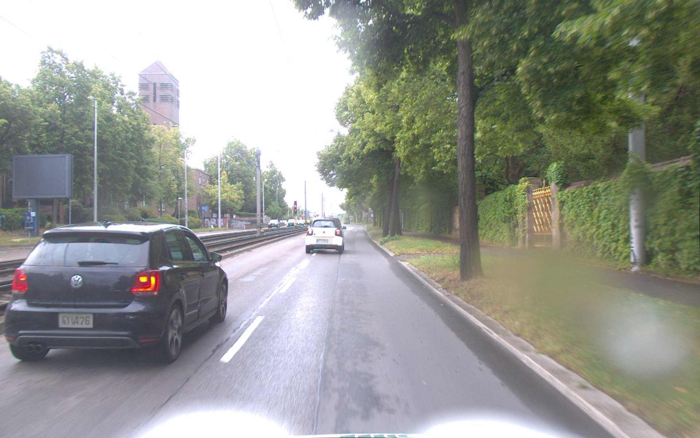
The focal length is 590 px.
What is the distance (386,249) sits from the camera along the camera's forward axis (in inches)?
1117

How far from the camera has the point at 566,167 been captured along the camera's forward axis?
1974cm

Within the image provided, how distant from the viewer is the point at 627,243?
1589 centimetres

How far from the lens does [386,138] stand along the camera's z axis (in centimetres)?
3445

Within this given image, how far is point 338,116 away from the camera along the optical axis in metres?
45.8

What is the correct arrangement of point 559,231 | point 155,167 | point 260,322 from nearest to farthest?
point 260,322
point 559,231
point 155,167

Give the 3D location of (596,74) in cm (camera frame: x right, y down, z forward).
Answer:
(455, -255, 1115)

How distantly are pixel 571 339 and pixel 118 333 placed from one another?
15.3ft

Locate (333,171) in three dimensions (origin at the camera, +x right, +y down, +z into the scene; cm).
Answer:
(-166, -319, 4458)

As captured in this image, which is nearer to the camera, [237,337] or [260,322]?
[237,337]

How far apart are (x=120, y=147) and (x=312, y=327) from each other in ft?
176

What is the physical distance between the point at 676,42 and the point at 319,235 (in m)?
18.8

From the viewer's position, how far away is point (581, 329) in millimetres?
6807

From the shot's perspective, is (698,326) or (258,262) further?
(258,262)

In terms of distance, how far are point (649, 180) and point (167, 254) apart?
43.2ft

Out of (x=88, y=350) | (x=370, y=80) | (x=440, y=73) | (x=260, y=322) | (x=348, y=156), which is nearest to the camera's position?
(x=88, y=350)

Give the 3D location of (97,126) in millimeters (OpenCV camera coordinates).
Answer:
(-21610, -7074, 49248)

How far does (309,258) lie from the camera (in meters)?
21.9

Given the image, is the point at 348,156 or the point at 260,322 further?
the point at 348,156

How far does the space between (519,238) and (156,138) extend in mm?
47316

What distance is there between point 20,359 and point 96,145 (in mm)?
48389

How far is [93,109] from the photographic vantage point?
2031 inches

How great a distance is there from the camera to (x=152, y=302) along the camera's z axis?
5.44 m
